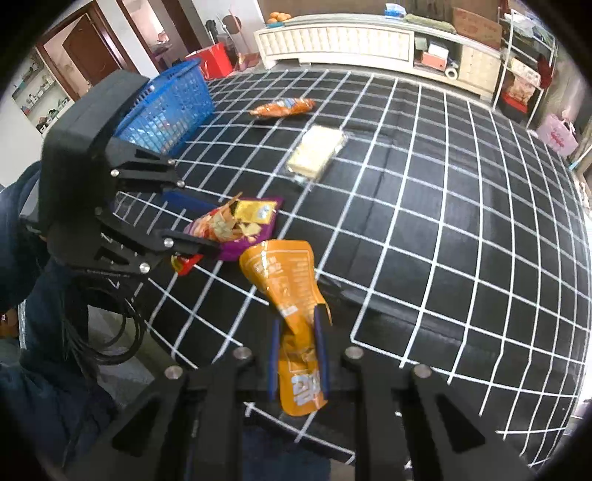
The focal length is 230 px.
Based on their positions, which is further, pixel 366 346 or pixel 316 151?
pixel 316 151

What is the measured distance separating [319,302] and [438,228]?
16.3 cm

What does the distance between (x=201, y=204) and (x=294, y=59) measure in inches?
72.58

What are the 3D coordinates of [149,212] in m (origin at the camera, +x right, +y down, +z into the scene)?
(-0.234, -0.063, 0.300)

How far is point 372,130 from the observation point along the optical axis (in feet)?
0.884

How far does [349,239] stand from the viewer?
0.702 ft

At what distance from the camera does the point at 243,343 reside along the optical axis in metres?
0.194

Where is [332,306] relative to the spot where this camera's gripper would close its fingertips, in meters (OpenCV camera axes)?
(0.030, 0.012, 0.063)

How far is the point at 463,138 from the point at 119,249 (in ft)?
1.361

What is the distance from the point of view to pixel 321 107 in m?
0.311

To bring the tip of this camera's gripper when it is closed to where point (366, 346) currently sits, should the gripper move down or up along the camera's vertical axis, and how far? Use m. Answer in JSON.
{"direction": "down", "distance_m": 0.043}

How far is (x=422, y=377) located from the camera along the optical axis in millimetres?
62

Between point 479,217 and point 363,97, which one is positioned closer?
point 479,217

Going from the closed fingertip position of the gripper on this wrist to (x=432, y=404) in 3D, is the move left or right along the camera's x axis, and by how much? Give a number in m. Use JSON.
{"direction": "right", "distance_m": 0.040}

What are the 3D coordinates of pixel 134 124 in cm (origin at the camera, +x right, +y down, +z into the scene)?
(-23.6, -18.5, 22.6)

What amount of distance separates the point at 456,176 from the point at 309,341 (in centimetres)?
25.7

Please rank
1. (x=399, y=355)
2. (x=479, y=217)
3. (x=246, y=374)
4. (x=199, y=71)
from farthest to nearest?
(x=199, y=71), (x=479, y=217), (x=399, y=355), (x=246, y=374)

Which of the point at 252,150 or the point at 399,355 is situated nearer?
the point at 399,355

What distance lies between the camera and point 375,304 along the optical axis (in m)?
0.185

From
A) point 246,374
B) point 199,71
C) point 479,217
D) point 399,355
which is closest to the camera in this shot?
point 246,374

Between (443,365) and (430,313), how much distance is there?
0.050 meters

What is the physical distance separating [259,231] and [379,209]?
12.4 centimetres

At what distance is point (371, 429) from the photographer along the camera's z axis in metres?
0.043

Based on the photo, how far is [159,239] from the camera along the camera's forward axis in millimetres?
142

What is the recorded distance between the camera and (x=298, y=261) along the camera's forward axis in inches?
4.71

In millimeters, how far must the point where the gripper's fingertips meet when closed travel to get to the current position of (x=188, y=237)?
102

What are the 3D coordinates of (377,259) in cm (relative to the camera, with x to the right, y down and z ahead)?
(7.4, 0.7, 20.0)
